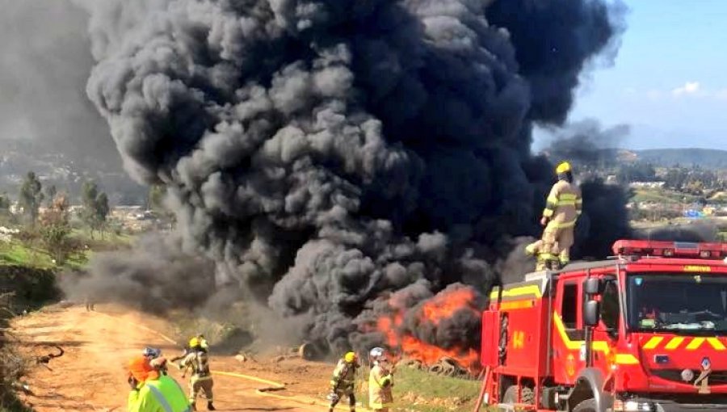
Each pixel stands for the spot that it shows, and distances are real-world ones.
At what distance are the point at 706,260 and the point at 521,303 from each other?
3.19 metres

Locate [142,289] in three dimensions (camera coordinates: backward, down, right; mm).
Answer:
(-43594, 4040, -10676)

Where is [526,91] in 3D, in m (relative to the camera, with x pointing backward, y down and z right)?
(-41.53, -5.26, 7.49)

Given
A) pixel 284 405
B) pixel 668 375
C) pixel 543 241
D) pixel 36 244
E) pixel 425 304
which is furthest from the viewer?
pixel 36 244

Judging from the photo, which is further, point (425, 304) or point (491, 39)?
point (491, 39)

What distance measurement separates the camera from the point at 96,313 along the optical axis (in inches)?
1657

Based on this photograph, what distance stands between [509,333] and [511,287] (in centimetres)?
74

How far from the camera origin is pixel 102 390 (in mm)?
23891

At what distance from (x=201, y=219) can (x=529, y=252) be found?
2515cm

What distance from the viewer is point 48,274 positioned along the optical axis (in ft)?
167

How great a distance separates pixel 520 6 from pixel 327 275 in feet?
66.3

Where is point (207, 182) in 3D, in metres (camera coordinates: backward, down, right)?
(-36.81, -0.97, -6.38)

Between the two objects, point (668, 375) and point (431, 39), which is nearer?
point (668, 375)

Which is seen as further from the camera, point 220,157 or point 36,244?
point 36,244

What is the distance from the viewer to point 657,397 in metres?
10.4

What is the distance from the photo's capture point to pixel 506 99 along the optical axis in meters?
40.0

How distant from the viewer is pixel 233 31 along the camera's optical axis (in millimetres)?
36625

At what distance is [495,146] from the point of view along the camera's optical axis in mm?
41219

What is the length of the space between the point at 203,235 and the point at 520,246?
1344cm

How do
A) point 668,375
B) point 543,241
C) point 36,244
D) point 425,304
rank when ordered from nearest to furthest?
point 668,375 < point 543,241 < point 425,304 < point 36,244

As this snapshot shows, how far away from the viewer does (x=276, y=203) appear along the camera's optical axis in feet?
119

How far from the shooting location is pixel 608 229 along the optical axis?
1781 inches

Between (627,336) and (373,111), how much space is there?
28.9m
